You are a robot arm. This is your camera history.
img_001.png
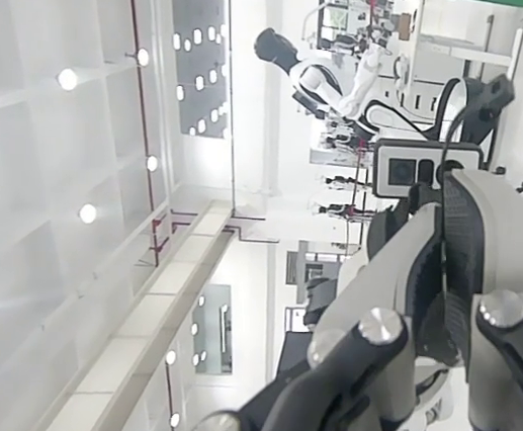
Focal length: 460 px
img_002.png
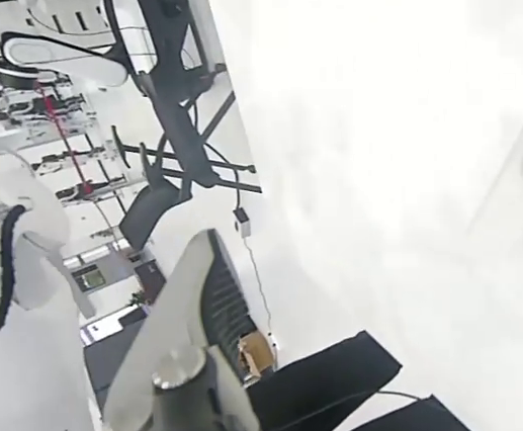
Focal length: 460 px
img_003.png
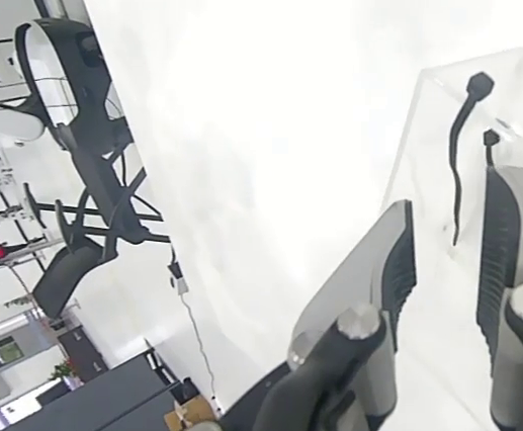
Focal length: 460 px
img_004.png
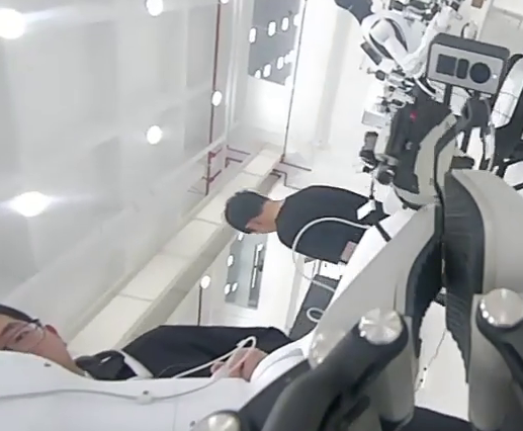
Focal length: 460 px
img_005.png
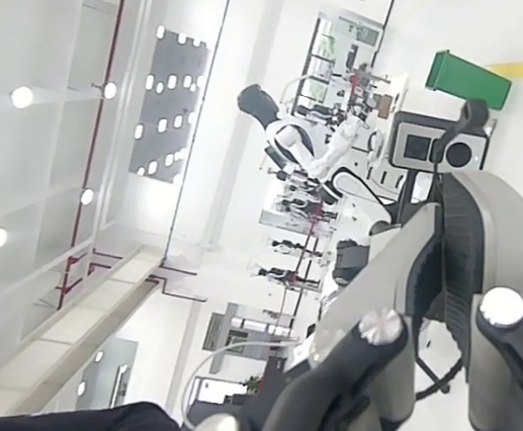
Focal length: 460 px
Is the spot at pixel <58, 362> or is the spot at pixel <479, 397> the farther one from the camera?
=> spot at pixel <58, 362>
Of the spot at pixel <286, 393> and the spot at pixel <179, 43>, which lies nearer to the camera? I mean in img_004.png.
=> spot at pixel <286, 393>
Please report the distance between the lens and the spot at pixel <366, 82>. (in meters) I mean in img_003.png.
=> 0.18
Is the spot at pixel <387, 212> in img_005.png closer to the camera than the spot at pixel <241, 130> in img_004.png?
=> yep
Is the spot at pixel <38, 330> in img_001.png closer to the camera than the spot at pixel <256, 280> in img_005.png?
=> yep
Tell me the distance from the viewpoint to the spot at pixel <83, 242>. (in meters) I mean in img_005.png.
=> 8.35
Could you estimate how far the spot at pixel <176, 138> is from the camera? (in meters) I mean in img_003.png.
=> 0.39
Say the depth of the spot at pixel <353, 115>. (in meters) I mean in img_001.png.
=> 2.65
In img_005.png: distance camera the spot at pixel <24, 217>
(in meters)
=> 7.18
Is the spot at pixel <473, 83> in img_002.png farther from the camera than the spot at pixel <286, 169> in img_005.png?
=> nope
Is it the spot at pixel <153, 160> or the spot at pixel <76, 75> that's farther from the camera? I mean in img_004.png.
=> spot at pixel <153, 160>
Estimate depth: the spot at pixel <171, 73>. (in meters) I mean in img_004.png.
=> 6.76
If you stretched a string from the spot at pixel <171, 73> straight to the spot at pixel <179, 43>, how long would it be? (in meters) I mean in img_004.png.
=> 0.40
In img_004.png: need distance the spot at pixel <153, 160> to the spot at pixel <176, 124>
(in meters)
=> 0.62
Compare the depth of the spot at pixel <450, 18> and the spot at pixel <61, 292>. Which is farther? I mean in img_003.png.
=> spot at pixel <61, 292>
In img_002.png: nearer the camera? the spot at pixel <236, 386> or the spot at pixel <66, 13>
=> spot at pixel <236, 386>
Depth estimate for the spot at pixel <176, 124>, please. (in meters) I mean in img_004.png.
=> 7.15
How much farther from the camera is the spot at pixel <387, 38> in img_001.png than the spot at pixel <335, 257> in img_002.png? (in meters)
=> 2.11
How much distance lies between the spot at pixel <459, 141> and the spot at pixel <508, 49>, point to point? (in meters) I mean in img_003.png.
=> 0.04
